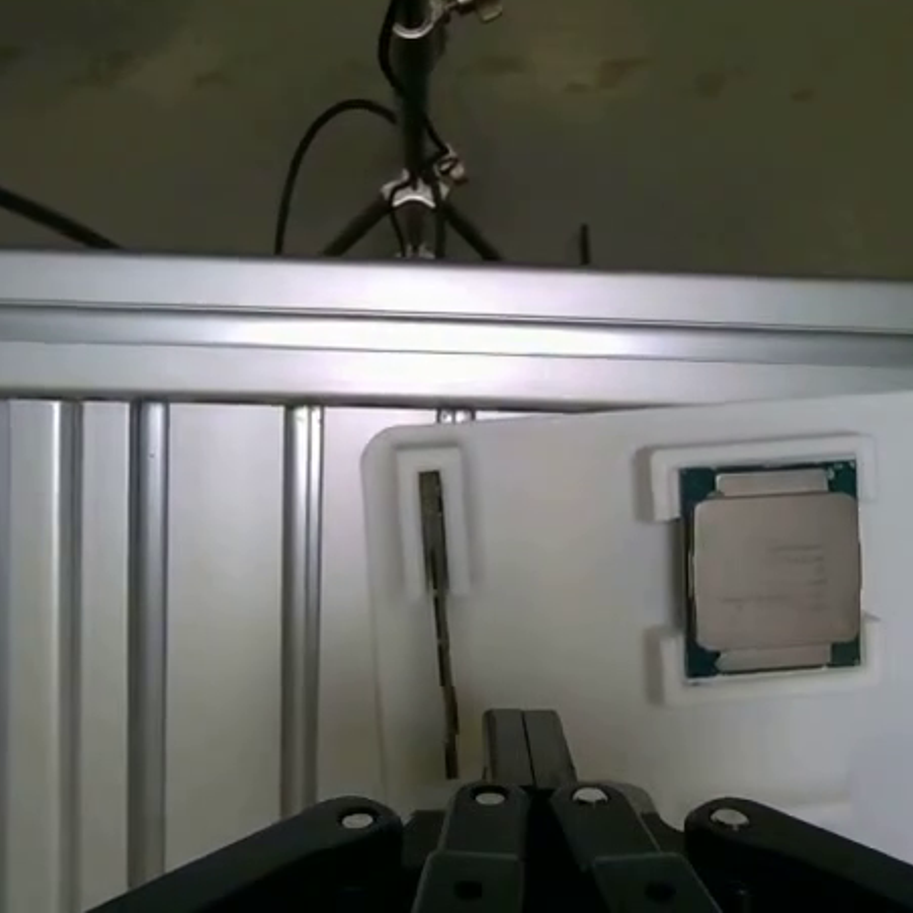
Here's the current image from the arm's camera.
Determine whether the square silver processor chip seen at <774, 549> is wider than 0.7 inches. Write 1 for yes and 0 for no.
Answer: 1
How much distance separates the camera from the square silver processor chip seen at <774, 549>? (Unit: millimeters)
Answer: 192 millimeters.
